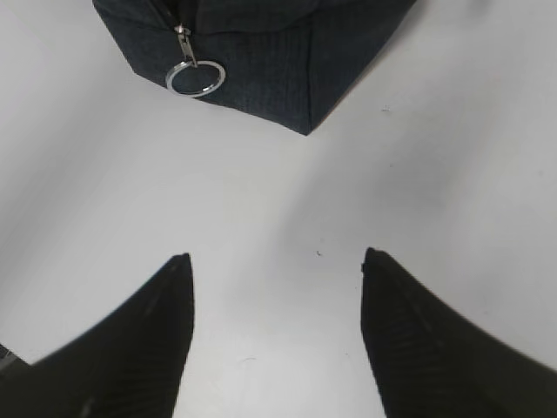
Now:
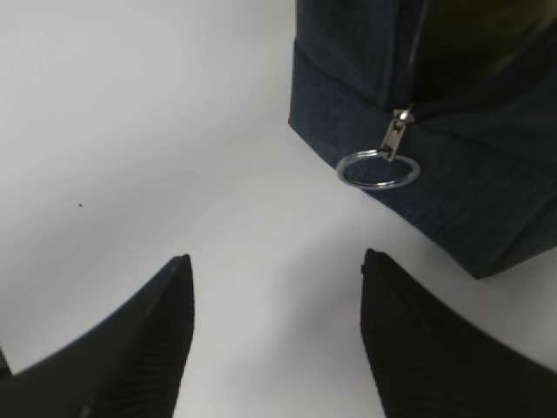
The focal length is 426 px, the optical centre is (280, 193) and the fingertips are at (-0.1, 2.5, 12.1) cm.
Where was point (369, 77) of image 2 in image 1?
[144, 10]
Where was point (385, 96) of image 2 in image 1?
[162, 19]
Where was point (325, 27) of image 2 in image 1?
out of view
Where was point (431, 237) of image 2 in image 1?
[261, 116]
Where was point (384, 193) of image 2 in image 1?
[215, 96]
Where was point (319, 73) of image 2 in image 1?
[119, 19]
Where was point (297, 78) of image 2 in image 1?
[111, 30]
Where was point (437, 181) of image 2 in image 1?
[236, 71]
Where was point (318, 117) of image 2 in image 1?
[141, 54]
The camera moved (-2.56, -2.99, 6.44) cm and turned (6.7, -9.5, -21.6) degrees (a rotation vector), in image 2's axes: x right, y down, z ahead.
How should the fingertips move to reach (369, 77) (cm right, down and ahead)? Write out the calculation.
Same point in image 1: (144, 10)
Lens distortion: small
With the camera's turn undone = (144, 10) rotated by (-6.7, 9.5, 21.6) degrees = (283, 48)
Parallax in x = 283 - 369 = -86 px
Pixels from centre = 283 - 280 = 3 px
Depth = (focal length · move right - pixels from centre · move ahead) / parallax = (426 · (-2.56) - 3 · 6.44) / (-86) = (-1090.56 - 19.32) / (-86) = -1109.88 / (-86) = 12.9 cm
Right of the camera = (x - centre x) · depth / focal length = (369 - 280) · 12.9 / 426 = 2.7 cm
Down from the camera = (y - centre y) · depth / focal length = (77 - 193) · 12.9 / 426 = -3.5 cm
Offset = (right, down, depth) - fingertips = (2.7, -3.5, 12.9) - (-0.1, 2.5, 12.1) = (2.8, -6.0, 0.8) cm
Between the fingers? no
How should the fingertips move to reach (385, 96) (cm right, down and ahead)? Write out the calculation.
Same point in image 1: (162, 19)
Lens distortion: small
With the camera's turn undone = (162, 19) rotated by (-6.7, 9.5, 21.6) degrees = (295, 60)
Parallax in x = 295 - 385 = -90 px
Pixels from centre = 295 - 280 = 15 px
Depth = (focal length · move right - pixels from centre · move ahead) / parallax = (426 · (-2.56) - 15 · 6.44) / (-90) = (-1090.56 - 96.6) / (-90) = -1187.16 / (-90) = 13.2 cm
Right of the camera = (x - centre x) · depth / focal length = (385 - 280) · 13.2 / 426 = 3.3 cm
Down from the camera = (y - centre y) · depth / focal length = (96 - 193) · 13.2 / 426 = -3.0 cm
Offset = (right, down, depth) - fingertips = (3.3, -3.0, 13.2) - (-0.1, 2.5, 12.1) = (3.4, -5.5, 1.1) cm
Between the fingers? no
